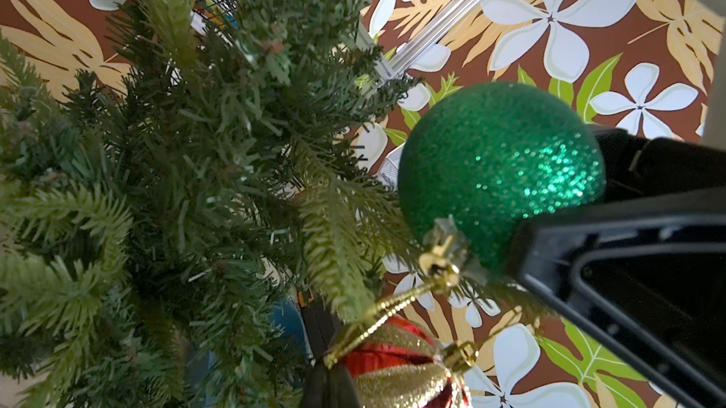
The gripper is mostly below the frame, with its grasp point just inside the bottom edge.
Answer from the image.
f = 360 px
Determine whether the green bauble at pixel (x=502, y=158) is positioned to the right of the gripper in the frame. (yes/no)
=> Yes.
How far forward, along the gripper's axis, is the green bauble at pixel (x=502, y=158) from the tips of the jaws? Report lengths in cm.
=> 2.1 centimeters.
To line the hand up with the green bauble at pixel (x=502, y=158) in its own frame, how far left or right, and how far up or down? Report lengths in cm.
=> Right: 4.4 centimeters and up: 5.3 centimeters.
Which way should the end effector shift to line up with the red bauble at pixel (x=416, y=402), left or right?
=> Right.
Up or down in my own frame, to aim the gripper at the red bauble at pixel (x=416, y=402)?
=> Down.
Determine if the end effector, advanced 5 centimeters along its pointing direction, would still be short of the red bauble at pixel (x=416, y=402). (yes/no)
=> No.
